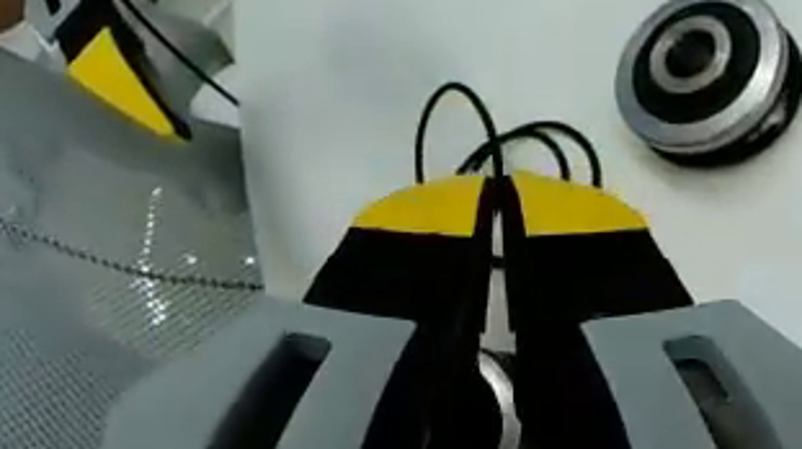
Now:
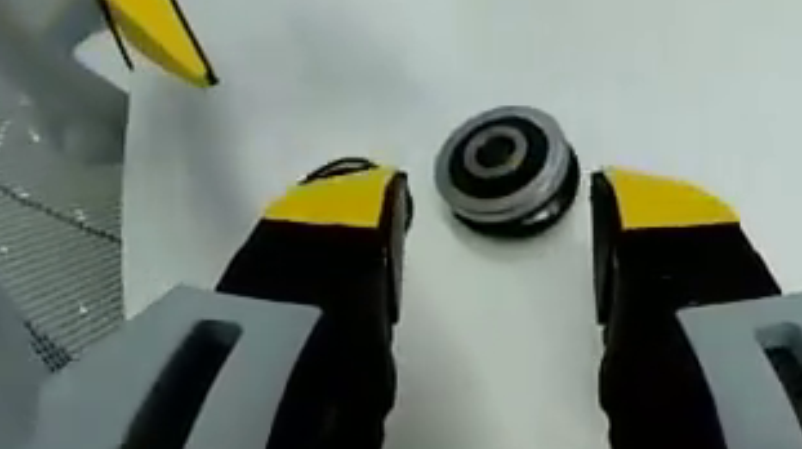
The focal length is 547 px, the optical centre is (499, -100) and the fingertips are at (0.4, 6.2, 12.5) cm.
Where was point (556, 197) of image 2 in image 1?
[781, 97]
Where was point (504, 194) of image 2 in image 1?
[709, 110]
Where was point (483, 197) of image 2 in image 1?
[682, 121]
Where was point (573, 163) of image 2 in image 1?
[793, 50]
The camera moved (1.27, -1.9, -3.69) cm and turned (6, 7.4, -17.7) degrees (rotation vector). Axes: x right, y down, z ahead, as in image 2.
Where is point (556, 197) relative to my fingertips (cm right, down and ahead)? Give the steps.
Same point in image 1: (781, 97)
Lens distortion: too large to triangulate
Depth ≈ 14.1 cm
Right of the camera ≈ 1.7 cm
Down from the camera ≈ 8.6 cm
From the fingertips = (right, down, depth) − fingertips = (1.7, 8.6, 14.1) − (0.4, 6.2, 12.5) = (1.3, 2.4, 1.6) cm
Is that point where the fingertips would close? no
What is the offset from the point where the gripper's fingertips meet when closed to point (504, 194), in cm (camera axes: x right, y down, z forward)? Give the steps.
Same point in image 1: (709, 110)
Lens distortion: too large to triangulate
Depth ≈ 13.9 cm
Right of the camera ≈ 0.1 cm
Down from the camera ≈ 8.3 cm
From the fingertips = (right, down, depth) − fingertips = (0.1, 8.3, 13.9) − (0.4, 6.2, 12.5) = (-0.3, 2.1, 1.4) cm
Is that point where the fingertips would close? no
